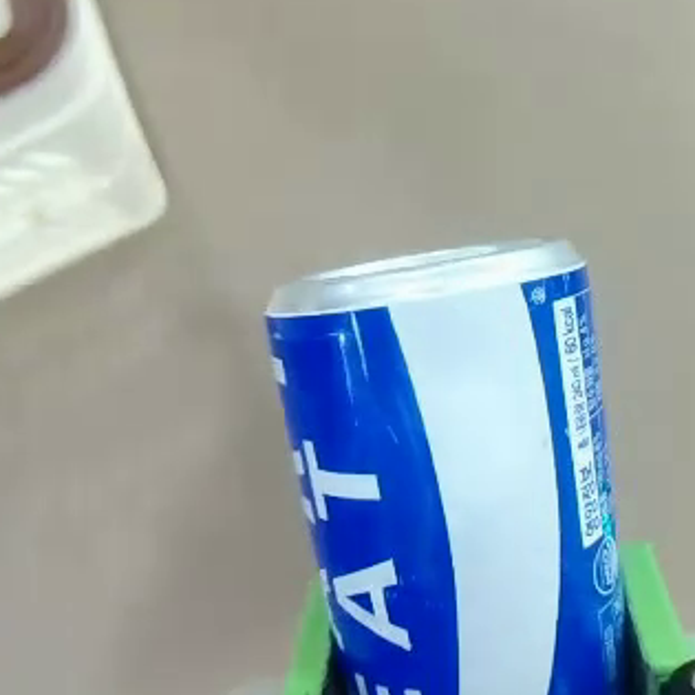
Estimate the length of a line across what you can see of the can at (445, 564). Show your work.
Physical span ≈ 4.4 cm
Opposite edges: (324, 582), (616, 540)
Span in pixels = √((616 - 324)² + (582 - 540)²) = 295 px
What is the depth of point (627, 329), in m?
0.429
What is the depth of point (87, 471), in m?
0.339
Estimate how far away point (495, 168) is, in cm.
40.8
